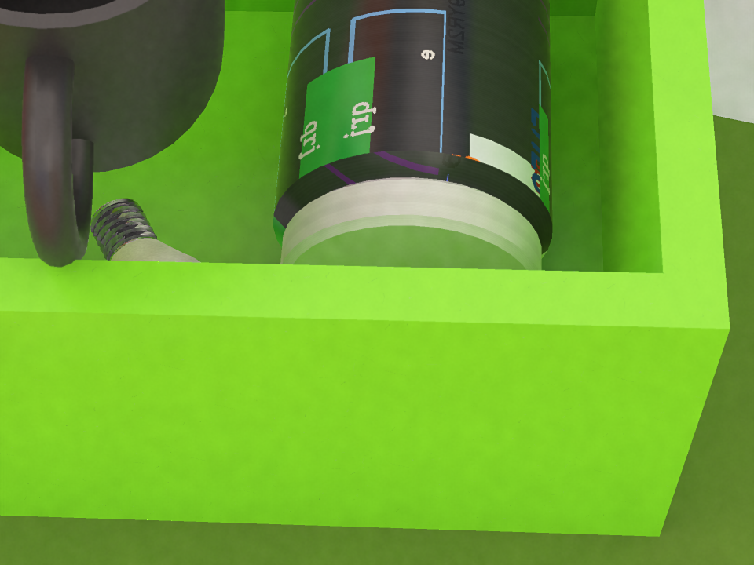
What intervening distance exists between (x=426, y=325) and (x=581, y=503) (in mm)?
105

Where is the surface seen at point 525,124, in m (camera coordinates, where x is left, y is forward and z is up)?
(-0.041, 0.422, 0.043)

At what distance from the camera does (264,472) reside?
0.41m

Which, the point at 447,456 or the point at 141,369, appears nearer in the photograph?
the point at 141,369

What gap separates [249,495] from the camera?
1.373 ft

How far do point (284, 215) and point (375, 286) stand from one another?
0.313 feet

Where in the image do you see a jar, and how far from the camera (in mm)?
[417, 135], 403 mm

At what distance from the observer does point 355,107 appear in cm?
41.2

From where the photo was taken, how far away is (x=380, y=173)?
0.40m

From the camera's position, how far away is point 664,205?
34.3cm

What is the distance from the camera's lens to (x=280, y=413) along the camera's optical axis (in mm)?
373

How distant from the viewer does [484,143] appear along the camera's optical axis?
407mm

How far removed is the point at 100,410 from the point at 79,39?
0.11m

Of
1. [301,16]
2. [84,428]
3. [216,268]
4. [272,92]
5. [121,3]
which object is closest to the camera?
[121,3]

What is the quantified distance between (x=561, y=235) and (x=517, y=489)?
10.3cm

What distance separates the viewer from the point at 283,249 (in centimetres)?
41.9

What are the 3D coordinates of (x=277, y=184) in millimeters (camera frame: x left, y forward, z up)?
(28, 432, 28)

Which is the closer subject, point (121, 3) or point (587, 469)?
point (121, 3)
